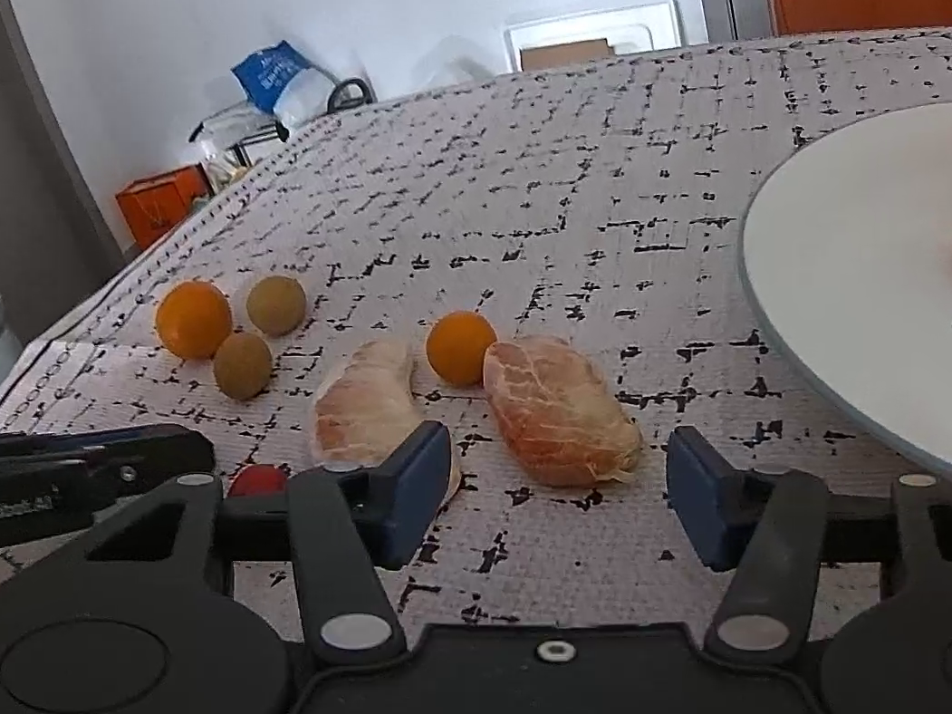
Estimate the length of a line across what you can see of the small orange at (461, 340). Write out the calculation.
Physical span ≈ 2.5 cm
Edge pixels: (446, 381), (472, 312)
Span in the image = sqrt((472 - 446)^2 + (381 - 312)^2) = 74 px
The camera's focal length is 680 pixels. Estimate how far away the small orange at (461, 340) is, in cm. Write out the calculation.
Distance from the camera = focal length * physical span / span in the image = 680 * 2.5 / 74 = 23.0 cm
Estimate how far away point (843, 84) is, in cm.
36.4
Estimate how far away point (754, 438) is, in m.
0.179
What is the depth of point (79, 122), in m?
2.145
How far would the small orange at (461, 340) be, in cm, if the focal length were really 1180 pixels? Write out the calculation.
Distance from the camera = focal length * physical span / span in the image = 1180 * 2.5 / 74 = 39.9 cm
